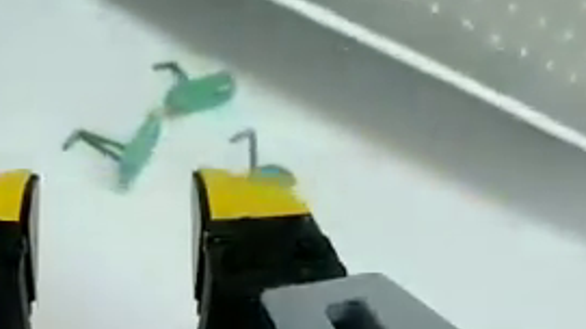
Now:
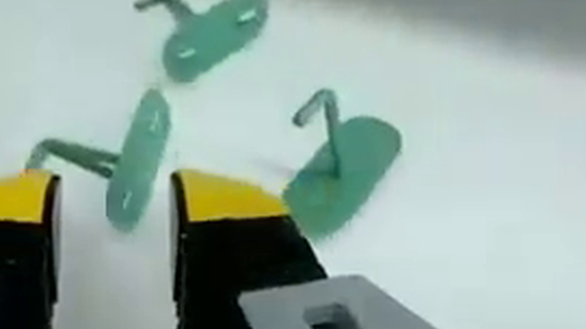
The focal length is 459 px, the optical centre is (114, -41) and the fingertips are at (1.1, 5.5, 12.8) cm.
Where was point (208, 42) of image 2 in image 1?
[194, 98]
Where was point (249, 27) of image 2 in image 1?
[222, 96]
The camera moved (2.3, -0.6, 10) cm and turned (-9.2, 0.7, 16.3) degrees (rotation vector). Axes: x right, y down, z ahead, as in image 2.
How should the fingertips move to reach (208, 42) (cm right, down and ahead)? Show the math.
Match in image 1: (194, 98)
Lens distortion: too large to triangulate
Depth ≈ 15.2 cm
Right of the camera = (x - centre x) × depth / focal length = (208 - 114) × 15.2 / 459 = 3.1 cm
Down from the camera = (y - centre y) × depth / focal length = (42 - (-41)) × 15.2 / 459 = 2.7 cm
Offset = (right, down, depth) - fingertips = (3.1, 2.7, 15.2) - (1.1, 5.5, 12.8) = (2.0, -2.8, 2.4) cm
If I closed now, would that point be between the fingertips? no
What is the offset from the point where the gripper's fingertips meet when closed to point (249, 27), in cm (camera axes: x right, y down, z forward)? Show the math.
Match in image 1: (222, 96)
Lens distortion: too large to triangulate
Depth ≈ 15.8 cm
Right of the camera ≈ 4.8 cm
Down from the camera ≈ 2.4 cm
Offset = (right, down, depth) - fingertips = (4.8, 2.4, 15.8) - (1.1, 5.5, 12.8) = (3.7, -3.1, 3.0) cm
If I closed now, would that point be between the fingertips? no
